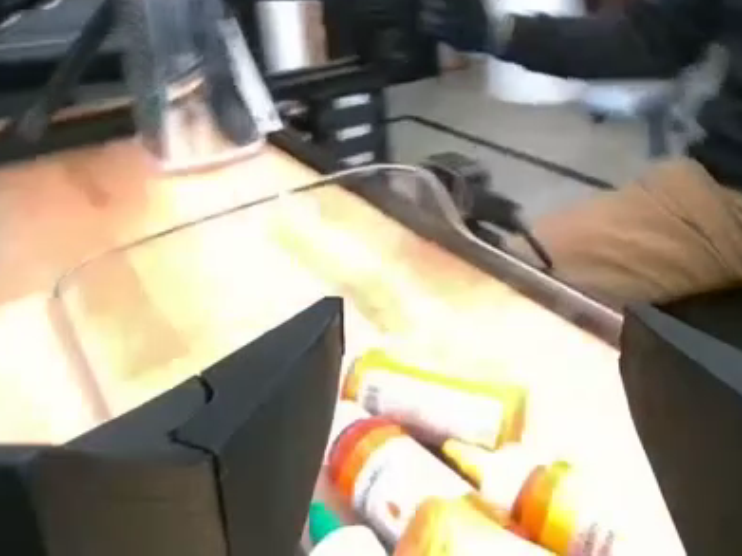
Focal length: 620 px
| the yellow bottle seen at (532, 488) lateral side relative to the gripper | Right |
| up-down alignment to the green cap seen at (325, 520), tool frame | Down 14.5 centimeters |
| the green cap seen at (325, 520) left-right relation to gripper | Left |
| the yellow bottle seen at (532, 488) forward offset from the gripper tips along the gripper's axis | 9.2 centimeters |
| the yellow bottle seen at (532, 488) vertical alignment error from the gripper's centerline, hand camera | Down 12.4 centimeters |
